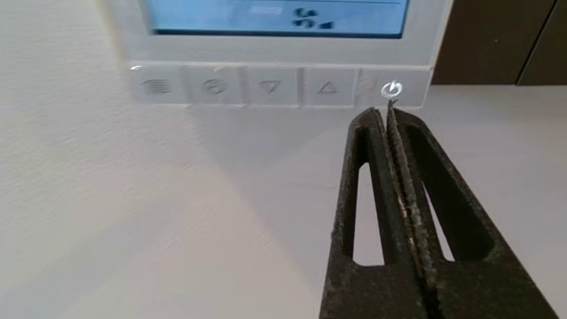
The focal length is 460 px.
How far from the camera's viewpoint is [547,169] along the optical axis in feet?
0.59

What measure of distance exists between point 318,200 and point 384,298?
12.0 centimetres

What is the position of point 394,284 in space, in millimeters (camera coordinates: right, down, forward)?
(20, 22, 81)

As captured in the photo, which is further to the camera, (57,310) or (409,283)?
(57,310)

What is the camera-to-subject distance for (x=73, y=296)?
262 mm

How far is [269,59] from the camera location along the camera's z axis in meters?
0.12

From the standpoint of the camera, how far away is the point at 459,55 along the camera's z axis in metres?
0.13

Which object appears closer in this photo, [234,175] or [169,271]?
[234,175]

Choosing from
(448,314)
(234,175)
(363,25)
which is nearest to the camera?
(448,314)

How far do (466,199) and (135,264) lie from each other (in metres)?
0.19

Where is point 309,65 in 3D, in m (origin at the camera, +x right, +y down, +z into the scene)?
(0.007, -0.026, 0.124)

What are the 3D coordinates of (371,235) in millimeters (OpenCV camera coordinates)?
(41, 36, 210)

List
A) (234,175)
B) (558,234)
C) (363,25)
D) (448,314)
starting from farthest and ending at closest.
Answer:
(558,234) → (234,175) → (363,25) → (448,314)

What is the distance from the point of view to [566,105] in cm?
15.4

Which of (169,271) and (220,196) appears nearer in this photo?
(220,196)

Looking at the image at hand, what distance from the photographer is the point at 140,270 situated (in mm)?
243

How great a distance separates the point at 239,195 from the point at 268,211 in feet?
0.06

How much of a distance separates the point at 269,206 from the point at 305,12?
107 millimetres

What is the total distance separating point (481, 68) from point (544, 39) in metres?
0.02

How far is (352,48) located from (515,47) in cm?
4.8

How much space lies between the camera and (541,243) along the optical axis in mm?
223

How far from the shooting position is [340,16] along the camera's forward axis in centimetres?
11.3

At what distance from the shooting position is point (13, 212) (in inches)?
8.20
